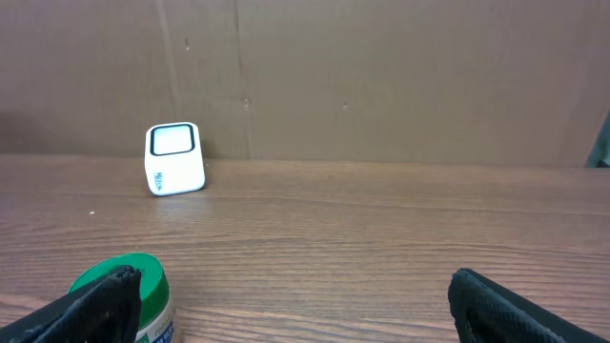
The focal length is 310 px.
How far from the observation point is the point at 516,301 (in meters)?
0.07

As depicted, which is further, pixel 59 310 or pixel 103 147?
pixel 103 147

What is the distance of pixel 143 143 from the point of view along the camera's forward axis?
66.8 cm

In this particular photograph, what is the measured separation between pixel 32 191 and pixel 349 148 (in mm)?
579

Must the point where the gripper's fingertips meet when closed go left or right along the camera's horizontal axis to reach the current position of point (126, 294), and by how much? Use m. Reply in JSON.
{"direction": "left", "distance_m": 0.050}

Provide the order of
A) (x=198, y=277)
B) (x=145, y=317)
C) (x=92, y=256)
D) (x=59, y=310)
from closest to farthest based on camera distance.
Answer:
(x=59, y=310), (x=145, y=317), (x=198, y=277), (x=92, y=256)

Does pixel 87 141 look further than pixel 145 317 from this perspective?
Yes

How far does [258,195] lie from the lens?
0.51 meters

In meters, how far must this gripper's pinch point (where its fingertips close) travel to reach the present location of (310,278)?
0.26

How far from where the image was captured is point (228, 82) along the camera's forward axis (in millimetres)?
592

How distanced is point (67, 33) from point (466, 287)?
75.7cm

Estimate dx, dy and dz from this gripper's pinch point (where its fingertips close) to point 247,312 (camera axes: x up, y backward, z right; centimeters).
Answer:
(-10.6, -20.9, -5.4)

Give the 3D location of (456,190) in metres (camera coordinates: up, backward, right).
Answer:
(-0.033, -0.522, 0.261)

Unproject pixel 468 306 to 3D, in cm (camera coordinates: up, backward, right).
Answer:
(-3.8, -8.5, 4.6)

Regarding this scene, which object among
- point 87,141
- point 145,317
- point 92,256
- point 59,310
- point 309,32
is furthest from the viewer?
point 87,141

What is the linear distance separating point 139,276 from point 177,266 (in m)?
0.30

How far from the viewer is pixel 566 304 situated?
30.7 centimetres

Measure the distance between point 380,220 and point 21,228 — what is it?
0.51 meters

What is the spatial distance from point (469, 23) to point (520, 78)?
0.14 metres

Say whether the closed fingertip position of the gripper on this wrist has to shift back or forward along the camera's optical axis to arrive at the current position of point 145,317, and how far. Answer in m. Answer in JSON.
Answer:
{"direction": "forward", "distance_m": 0.124}

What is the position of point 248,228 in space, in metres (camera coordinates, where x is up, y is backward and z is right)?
(-0.081, -0.431, -0.075)

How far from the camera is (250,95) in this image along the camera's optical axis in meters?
0.60

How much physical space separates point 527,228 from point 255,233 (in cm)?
37.4

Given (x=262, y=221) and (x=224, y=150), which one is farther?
(x=224, y=150)

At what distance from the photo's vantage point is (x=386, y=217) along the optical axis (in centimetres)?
45.0

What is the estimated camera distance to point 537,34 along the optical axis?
50.6 cm

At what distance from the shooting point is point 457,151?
608 millimetres
